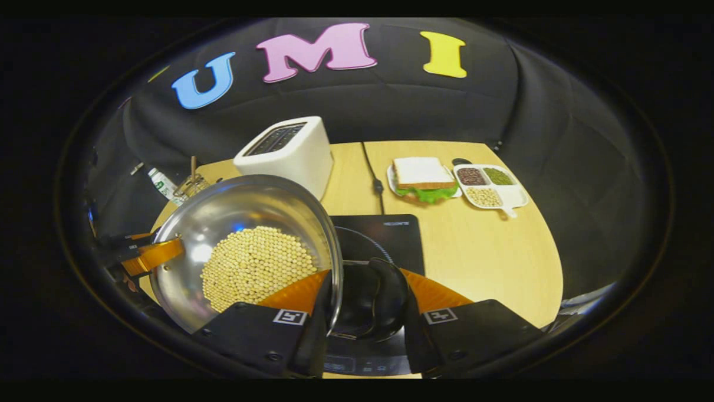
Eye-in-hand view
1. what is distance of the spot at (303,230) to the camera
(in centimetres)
19.1
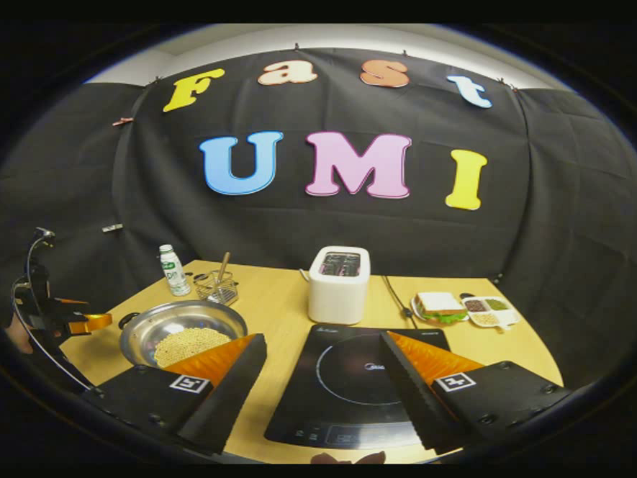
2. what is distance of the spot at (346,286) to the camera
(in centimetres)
40.2
